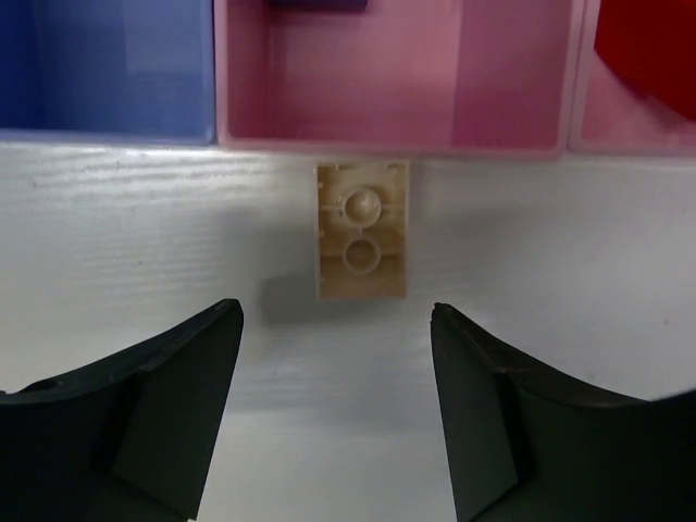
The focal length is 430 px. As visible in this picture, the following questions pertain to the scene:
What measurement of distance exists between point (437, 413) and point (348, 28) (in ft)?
0.517

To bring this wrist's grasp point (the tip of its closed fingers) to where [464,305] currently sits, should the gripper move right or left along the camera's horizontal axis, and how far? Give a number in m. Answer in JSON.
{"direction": "right", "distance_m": 0.054}

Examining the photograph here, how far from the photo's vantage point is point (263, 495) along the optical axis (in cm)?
18.9

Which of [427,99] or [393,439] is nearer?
[427,99]

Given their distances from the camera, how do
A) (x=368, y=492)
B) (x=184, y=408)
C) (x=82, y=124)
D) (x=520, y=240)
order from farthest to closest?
(x=368, y=492), (x=520, y=240), (x=82, y=124), (x=184, y=408)

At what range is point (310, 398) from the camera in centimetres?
18.0

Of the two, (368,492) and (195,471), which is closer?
(195,471)

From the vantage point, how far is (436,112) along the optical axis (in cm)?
15.5

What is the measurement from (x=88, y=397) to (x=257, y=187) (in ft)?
0.346

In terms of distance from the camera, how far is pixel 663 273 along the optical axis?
181 millimetres

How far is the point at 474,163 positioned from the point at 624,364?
116 mm

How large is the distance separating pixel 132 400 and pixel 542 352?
0.164m

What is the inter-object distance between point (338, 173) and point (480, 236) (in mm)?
66

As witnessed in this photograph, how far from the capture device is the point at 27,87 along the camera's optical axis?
13.5 cm

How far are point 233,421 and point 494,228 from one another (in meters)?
0.134

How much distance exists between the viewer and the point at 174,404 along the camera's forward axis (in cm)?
9.6

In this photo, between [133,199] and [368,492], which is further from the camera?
[368,492]

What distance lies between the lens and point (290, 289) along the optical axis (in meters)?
0.169

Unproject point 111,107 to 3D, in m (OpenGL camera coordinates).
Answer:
(-0.081, 0.054, -0.145)

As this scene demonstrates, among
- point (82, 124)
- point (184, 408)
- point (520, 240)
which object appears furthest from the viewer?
point (520, 240)

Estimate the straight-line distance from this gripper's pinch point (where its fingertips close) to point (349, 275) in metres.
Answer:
0.014

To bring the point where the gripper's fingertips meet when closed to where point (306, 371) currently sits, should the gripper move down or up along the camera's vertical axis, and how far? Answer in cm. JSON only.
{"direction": "down", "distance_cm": 2.8}

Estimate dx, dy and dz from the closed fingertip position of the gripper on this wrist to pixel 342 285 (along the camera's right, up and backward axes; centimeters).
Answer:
(0.4, 0.9, 0.0)

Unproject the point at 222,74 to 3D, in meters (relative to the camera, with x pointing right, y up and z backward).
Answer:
(-0.025, 0.037, -0.084)

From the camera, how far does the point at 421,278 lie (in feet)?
0.567

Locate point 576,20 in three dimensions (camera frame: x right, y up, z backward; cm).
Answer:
(4.7, 5.1, -8.8)

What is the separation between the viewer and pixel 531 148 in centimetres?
9.4
